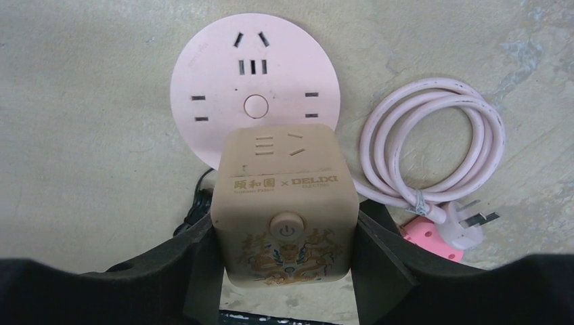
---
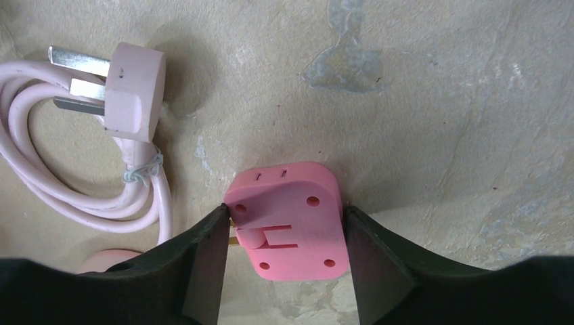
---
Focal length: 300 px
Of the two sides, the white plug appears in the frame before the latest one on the right.
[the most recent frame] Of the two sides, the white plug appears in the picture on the left.
